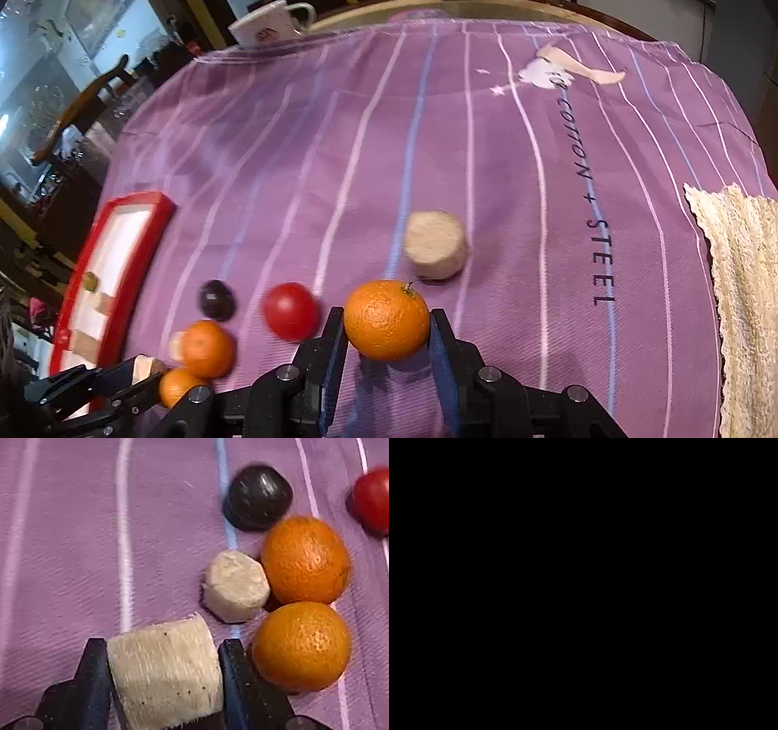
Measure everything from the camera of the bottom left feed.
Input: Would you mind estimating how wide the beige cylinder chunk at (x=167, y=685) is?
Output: ~3.0 cm
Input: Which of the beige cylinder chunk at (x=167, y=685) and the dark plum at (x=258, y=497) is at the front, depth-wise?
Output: the beige cylinder chunk
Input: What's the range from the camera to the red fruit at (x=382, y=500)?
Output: ~16.2 cm
